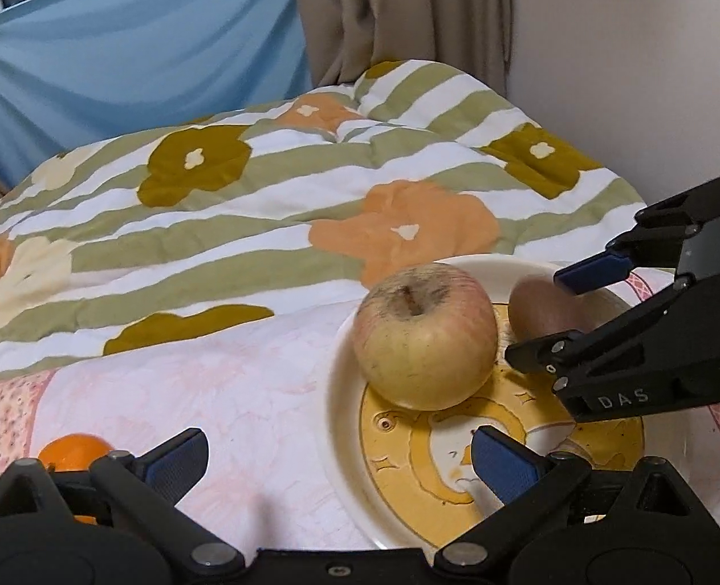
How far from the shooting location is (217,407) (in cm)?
22.9

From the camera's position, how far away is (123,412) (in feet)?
0.75

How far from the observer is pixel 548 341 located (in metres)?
0.18

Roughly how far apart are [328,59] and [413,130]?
514mm

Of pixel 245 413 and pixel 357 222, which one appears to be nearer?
pixel 245 413

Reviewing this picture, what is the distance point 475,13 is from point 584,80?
424 mm

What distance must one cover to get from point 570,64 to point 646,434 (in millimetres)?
1077

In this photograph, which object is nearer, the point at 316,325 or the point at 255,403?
the point at 255,403

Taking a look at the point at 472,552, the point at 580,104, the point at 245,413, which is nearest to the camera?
the point at 472,552

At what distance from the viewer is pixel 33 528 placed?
0.164ft

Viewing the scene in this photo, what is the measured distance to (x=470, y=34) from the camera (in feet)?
3.72

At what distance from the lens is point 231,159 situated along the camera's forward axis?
2.437 ft

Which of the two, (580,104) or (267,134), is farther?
(580,104)

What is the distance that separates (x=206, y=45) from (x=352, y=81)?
0.48 metres

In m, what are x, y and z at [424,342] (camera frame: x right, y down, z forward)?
(0.027, 0.021, 0.179)

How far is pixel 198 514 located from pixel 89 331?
50.7cm

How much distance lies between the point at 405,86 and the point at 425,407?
935 mm

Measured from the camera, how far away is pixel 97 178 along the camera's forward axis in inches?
32.65

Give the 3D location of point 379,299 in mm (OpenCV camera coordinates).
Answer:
(9, 3, 200)

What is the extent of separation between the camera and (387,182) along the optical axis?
2.306 ft

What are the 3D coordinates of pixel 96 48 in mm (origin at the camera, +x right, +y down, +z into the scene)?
(-787, -782, 962)

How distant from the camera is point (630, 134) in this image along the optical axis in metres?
0.81

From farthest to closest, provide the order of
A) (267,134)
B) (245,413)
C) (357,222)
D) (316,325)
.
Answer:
1. (267,134)
2. (357,222)
3. (316,325)
4. (245,413)
